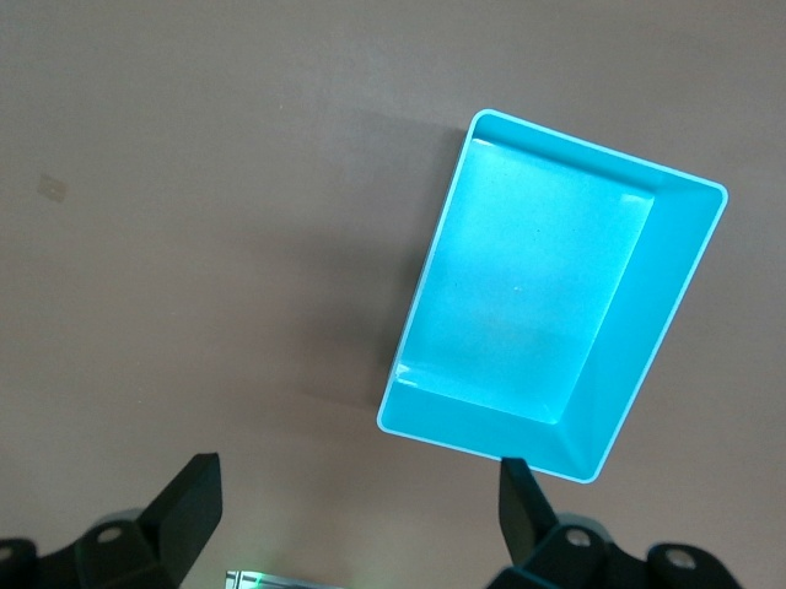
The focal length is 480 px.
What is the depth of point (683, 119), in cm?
49.8
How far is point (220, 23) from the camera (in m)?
0.474
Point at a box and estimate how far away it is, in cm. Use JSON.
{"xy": [639, 333], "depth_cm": 49.1}
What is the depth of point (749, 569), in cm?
65.2
